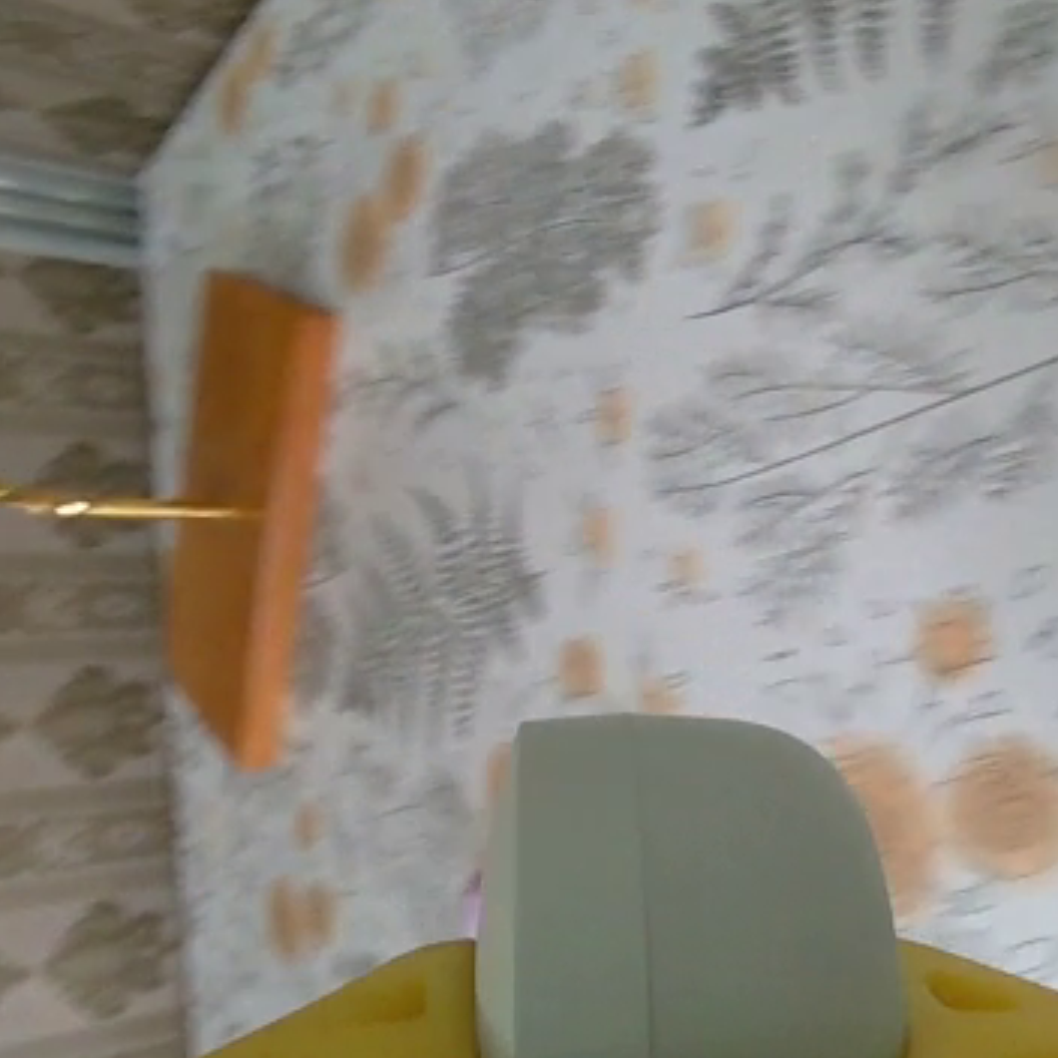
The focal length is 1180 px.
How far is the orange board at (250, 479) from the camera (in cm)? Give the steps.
Physical size ≈ 20.8 cm
Endpoints: (219, 733), (274, 292)
Size in the image = √((274 - 219)² + (733 - 292)²) = 444 px
Distance = focal length × physical size / size in the image = 1180 × 20.8 / 444 = 55.3 cm
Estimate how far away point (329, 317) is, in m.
0.49
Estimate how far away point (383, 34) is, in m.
0.46
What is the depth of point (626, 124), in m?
0.34
